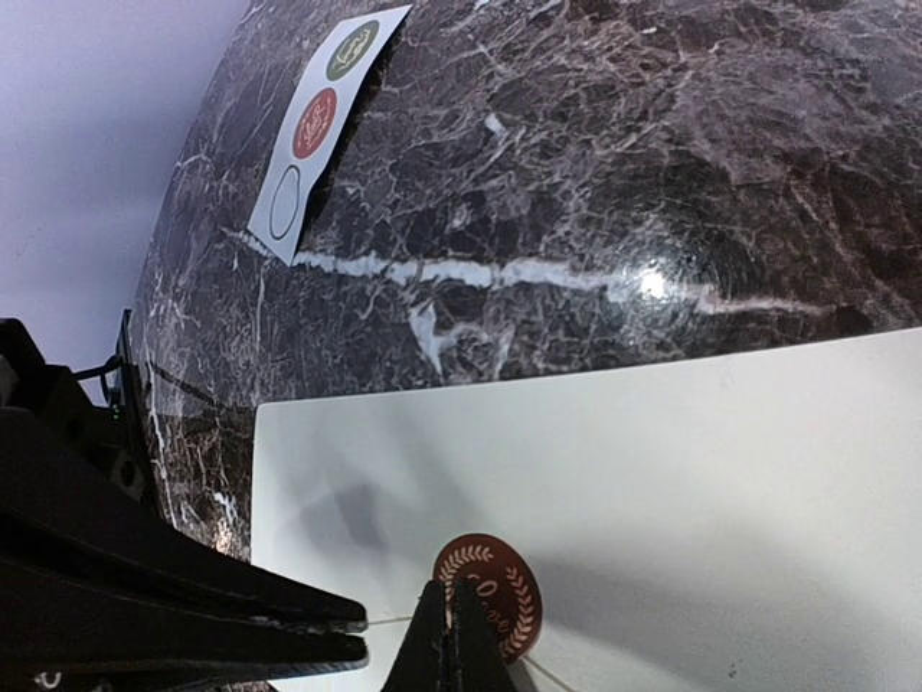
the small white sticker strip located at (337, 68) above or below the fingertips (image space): above
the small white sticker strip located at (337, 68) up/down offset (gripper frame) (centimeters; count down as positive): -11
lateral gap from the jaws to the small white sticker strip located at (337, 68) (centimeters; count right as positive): -5
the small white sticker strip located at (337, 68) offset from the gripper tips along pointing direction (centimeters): 15
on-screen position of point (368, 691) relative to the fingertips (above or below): below
